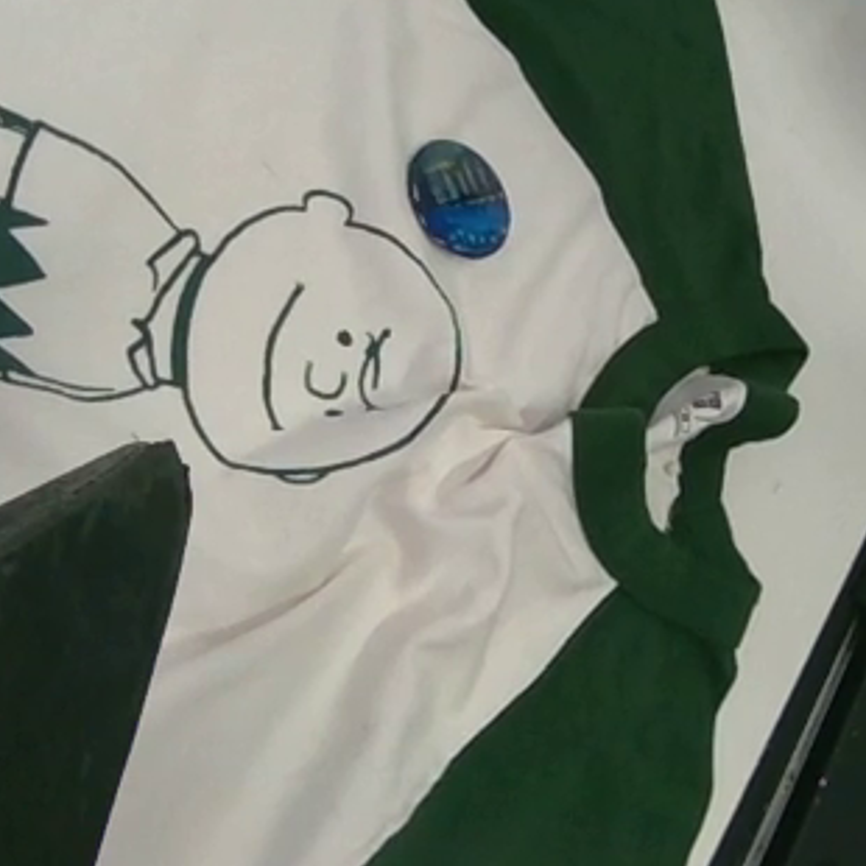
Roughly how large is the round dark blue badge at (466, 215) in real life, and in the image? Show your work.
Real span ~ 4.3 cm
Edges: (430, 143), (486, 255)
Span in the image = sqrt((486 - 430)**2 + (255 - 143)**2) = 125 px
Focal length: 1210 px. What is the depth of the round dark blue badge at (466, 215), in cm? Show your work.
Depth = focal length * real span / span in the image = 1210 * 4.3 / 125 = 41.6 cm
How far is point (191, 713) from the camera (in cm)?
31.5
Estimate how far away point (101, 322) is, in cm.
32.7
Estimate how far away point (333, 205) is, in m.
0.39
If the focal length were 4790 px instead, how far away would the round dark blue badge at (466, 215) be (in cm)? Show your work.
Depth = focal length * real span / span in the image = 4790 * 4.3 / 125 = 164.8 cm
